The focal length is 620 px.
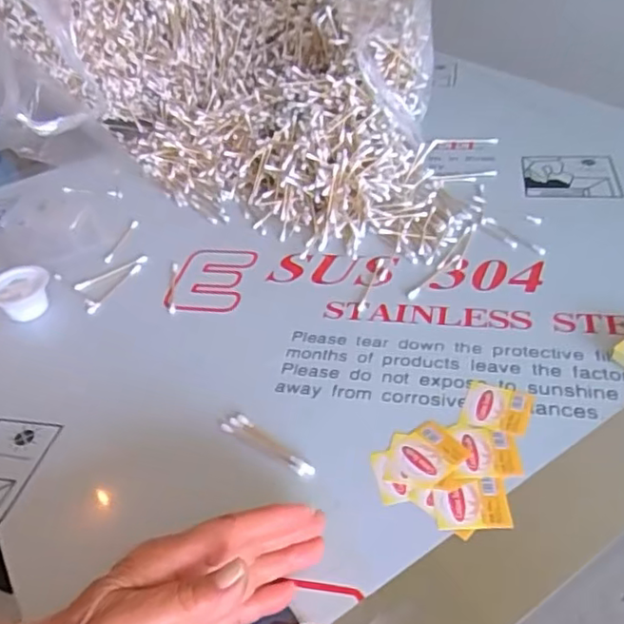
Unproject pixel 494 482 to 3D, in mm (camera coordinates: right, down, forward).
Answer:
(112, 105, 379)

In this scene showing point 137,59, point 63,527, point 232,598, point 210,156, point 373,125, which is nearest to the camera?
point 232,598

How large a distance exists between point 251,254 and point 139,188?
0.200m

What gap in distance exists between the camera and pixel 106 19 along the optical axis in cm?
77.2

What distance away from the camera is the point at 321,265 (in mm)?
577

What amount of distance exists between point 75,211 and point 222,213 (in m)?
0.175

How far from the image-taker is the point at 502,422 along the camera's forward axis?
41.5 centimetres

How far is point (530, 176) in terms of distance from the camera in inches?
25.75

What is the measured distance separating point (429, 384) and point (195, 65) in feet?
1.888

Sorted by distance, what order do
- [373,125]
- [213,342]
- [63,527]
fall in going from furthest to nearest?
[373,125]
[213,342]
[63,527]

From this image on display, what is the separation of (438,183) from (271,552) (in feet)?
1.440

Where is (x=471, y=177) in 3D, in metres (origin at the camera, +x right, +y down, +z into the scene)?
(0.171, -0.145, 0.662)

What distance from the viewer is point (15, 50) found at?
830 mm

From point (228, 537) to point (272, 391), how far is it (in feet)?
0.554

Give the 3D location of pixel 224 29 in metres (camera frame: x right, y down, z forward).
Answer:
(-0.114, -0.365, 0.798)

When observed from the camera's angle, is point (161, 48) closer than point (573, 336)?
No

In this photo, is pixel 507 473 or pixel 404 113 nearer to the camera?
pixel 507 473

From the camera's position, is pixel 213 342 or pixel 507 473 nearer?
pixel 507 473

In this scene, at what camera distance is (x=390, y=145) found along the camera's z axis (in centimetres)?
61.0

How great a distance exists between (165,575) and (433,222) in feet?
1.378

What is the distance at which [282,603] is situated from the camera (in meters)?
0.332

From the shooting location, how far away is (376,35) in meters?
0.625

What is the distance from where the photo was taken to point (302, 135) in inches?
24.56
